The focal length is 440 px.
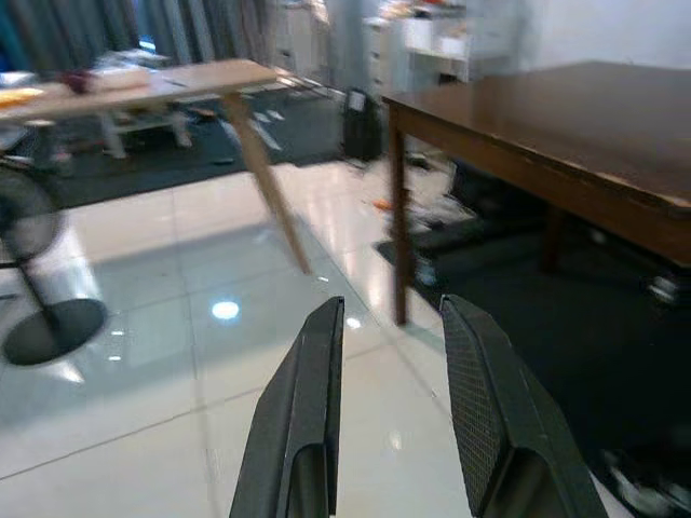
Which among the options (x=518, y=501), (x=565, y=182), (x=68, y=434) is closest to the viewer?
(x=518, y=501)

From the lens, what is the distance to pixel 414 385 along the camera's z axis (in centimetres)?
109.0

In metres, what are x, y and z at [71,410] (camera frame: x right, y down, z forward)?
(-0.697, 0.401, 1.105)

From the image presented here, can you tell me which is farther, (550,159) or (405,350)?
(405,350)

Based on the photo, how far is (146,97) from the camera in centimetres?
111.8

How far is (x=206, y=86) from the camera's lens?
45.94 inches

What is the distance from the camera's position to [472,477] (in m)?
0.079

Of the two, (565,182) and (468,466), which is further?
(565,182)

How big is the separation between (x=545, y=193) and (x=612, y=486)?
636 mm

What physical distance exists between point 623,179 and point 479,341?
0.535 meters

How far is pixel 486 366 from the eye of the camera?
81 millimetres

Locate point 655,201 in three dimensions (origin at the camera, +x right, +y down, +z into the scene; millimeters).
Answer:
(338, -57, 472)

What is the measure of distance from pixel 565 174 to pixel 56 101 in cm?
126.7

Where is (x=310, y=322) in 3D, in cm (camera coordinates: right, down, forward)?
(-0.8, 1.5, 9.6)

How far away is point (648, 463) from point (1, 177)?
5.503 ft

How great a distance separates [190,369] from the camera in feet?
3.925

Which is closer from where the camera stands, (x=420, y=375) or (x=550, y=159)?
(x=550, y=159)

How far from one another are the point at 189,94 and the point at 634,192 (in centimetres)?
105.0

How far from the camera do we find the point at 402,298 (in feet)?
4.061

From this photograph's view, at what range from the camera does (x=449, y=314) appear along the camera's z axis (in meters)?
0.105

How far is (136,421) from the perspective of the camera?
105.6cm

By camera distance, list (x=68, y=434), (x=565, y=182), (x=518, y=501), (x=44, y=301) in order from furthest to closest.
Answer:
(x=44, y=301)
(x=68, y=434)
(x=565, y=182)
(x=518, y=501)

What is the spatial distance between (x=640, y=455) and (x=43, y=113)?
1.518 meters
